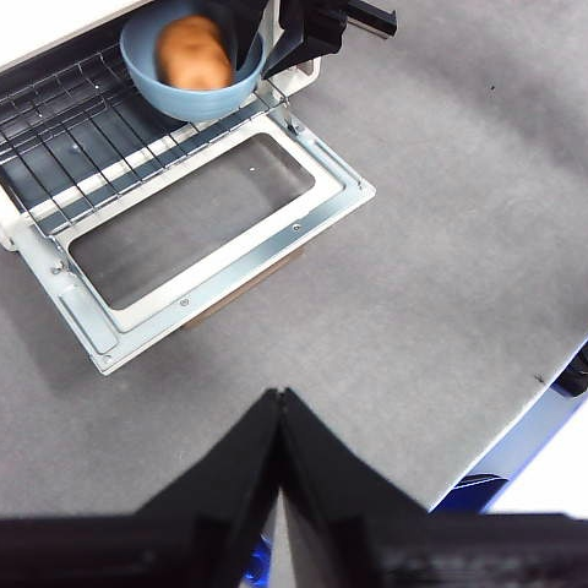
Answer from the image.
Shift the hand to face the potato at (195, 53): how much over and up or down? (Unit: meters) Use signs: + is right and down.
[-0.071, -0.097]
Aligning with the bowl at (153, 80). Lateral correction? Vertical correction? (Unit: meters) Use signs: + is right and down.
[-0.106, -0.076]
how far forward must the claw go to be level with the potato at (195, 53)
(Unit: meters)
0.404
